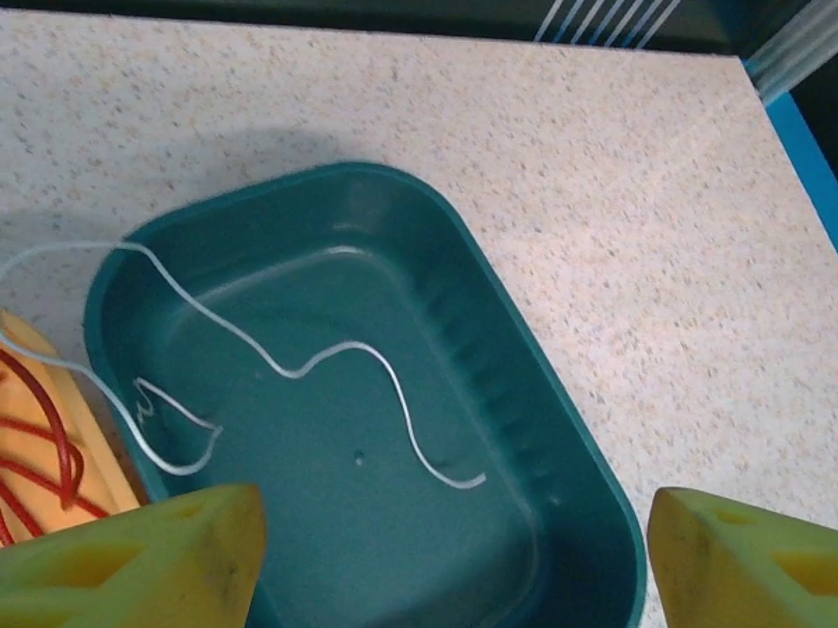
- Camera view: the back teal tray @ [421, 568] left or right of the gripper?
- left
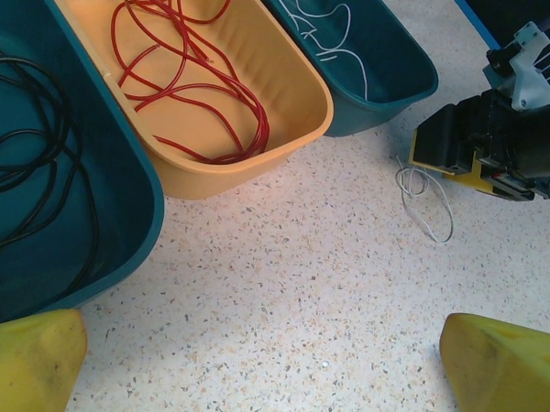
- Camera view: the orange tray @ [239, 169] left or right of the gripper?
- left
